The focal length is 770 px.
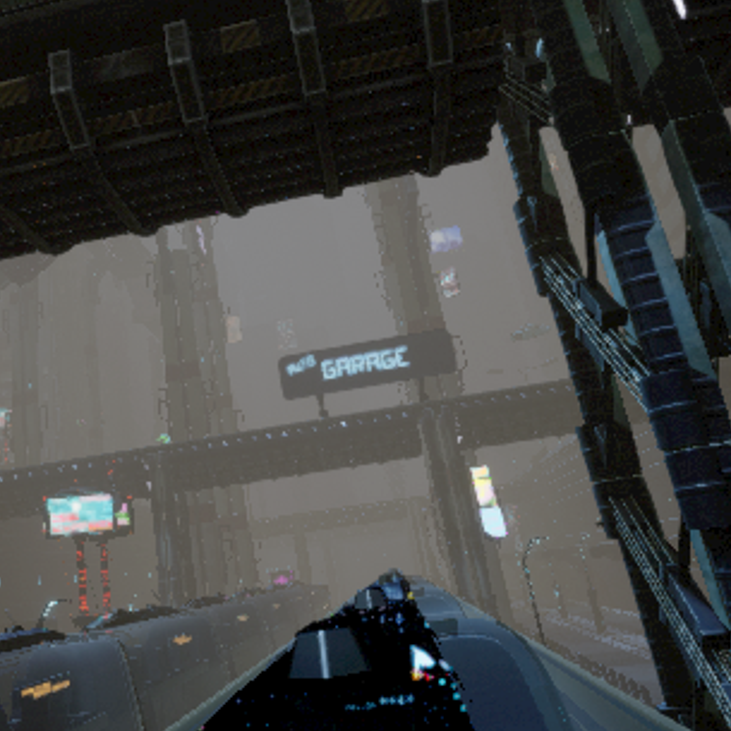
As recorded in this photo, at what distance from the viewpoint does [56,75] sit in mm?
7661

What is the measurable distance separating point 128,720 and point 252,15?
13536mm

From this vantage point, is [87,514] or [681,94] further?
[87,514]

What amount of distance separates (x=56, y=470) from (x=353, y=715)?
40.8 m

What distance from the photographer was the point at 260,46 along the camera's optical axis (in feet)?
25.6

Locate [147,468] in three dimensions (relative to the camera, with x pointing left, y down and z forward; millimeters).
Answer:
(10952, 5043, 37286)

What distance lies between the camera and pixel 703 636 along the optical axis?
7586mm

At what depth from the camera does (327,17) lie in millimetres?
7825

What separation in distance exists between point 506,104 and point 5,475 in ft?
115

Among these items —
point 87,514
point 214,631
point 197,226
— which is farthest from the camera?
point 197,226

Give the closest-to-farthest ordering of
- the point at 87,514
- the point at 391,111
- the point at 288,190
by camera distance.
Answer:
1. the point at 391,111
2. the point at 288,190
3. the point at 87,514

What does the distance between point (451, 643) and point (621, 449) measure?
3807mm

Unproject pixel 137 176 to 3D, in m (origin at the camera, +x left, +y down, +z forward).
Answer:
(2.74, -2.29, 8.71)

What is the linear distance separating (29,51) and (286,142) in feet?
10.2

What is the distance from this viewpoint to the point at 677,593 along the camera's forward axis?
8.07 metres

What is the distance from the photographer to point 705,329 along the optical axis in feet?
28.4

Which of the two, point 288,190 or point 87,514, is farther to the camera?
point 87,514

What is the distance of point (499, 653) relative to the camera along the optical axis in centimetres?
685

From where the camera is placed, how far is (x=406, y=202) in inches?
1779

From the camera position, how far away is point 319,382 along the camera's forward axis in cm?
3512

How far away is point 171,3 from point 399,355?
2792 cm

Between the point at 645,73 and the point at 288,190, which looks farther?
the point at 288,190

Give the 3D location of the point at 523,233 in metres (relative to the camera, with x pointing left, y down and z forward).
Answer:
(-1.97, -1.77, 10.43)
